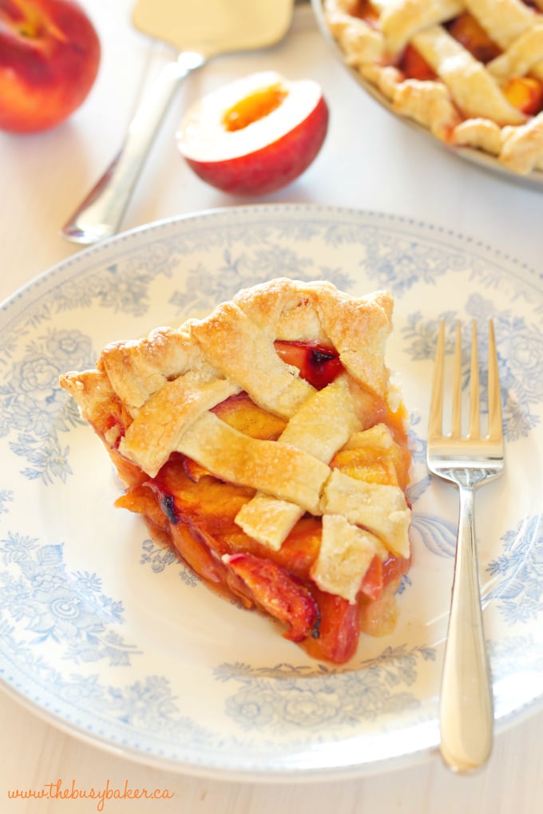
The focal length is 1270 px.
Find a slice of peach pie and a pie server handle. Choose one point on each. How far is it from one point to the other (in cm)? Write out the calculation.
Slice of peach pie: pixel (269, 454), depth ≈ 45.2 cm
Pie server handle: pixel (128, 159), depth ≈ 64.8 cm
Gap across the image ≈ 16.1 cm
Depth gap = 64.8 - 45.2 = 19.6 cm
Total distance = √(gap across the image² + depth gap²) = √(16.1² + 19.6²) = 25.4 cm
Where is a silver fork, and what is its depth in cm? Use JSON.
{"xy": [465, 594], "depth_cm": 42.3}
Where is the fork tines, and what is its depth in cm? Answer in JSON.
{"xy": [457, 391], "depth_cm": 50.9}
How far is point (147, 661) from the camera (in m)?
0.431
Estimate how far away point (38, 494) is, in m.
0.486
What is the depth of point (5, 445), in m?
0.499
